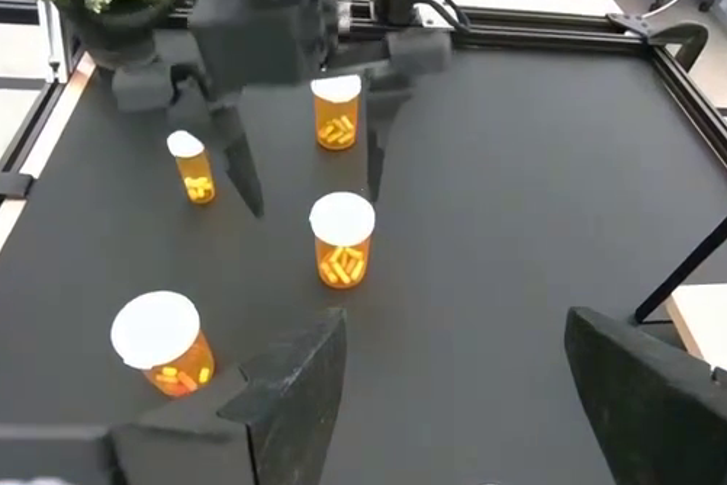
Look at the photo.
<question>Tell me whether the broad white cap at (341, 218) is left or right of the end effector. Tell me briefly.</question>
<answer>Left, that's it.</answer>
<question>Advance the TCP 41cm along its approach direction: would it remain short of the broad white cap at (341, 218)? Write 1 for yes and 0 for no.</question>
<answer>0</answer>
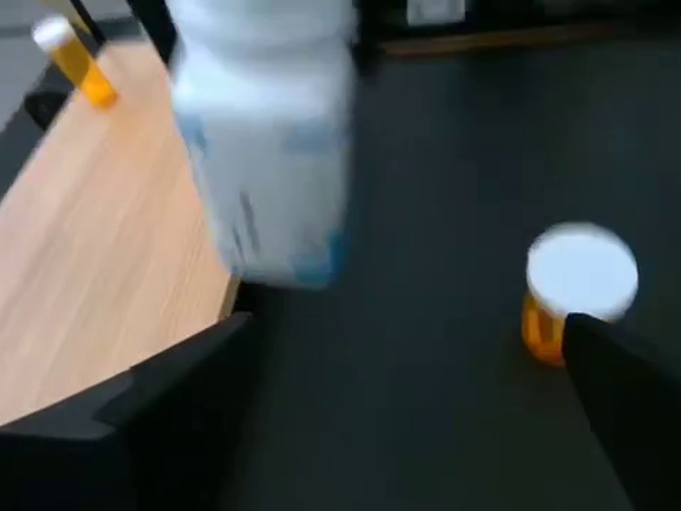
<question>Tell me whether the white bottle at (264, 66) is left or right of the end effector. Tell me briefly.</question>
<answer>Left, that's it.</answer>
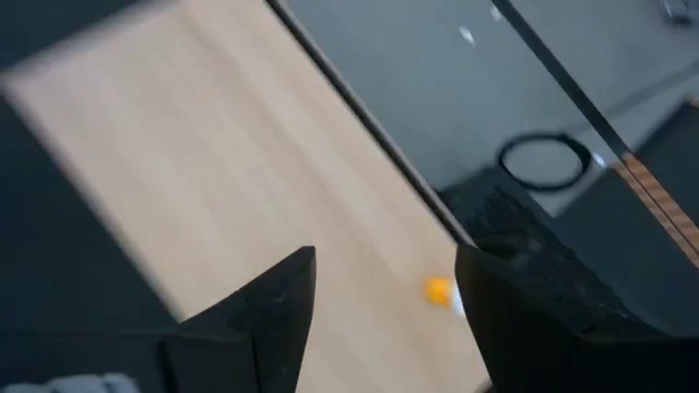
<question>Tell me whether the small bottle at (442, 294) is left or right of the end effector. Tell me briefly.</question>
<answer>Right, that's it.</answer>
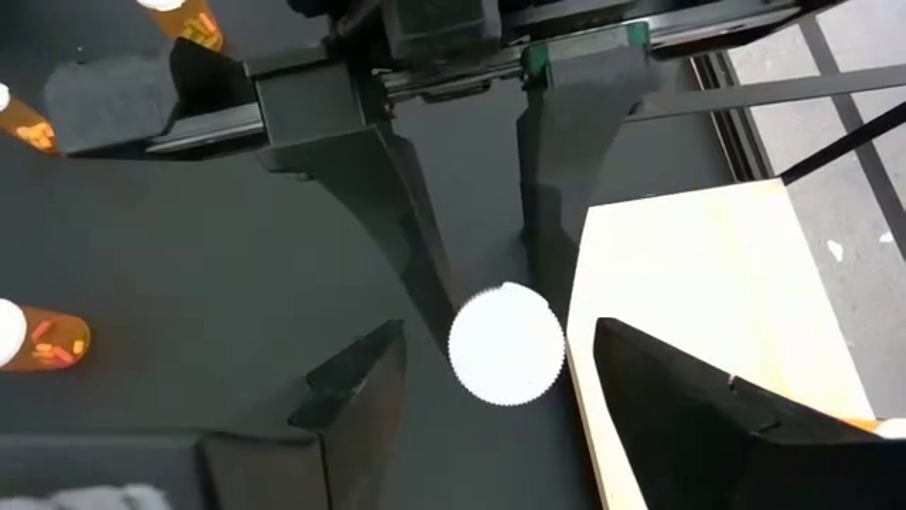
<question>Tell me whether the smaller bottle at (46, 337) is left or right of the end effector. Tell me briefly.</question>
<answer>Left, that's it.</answer>
